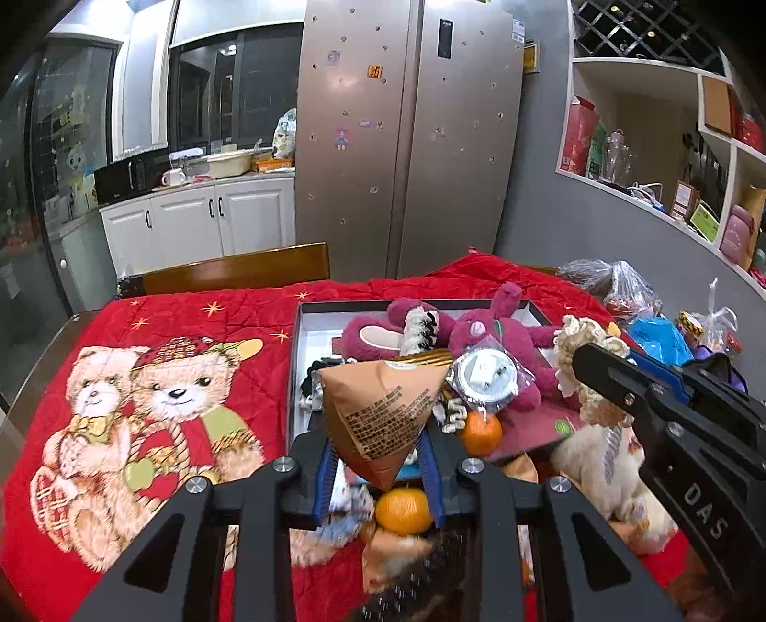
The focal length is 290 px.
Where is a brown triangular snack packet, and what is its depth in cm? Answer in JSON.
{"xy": [383, 411], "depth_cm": 9.2}
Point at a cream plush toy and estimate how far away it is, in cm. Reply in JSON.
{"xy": [603, 459], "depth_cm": 16.3}
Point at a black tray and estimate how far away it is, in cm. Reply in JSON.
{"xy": [299, 315], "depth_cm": 32.0}
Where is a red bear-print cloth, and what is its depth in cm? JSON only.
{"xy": [143, 411], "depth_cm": 22.4}
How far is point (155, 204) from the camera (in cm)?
120.4
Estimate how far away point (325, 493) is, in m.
0.077
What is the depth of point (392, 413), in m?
0.092
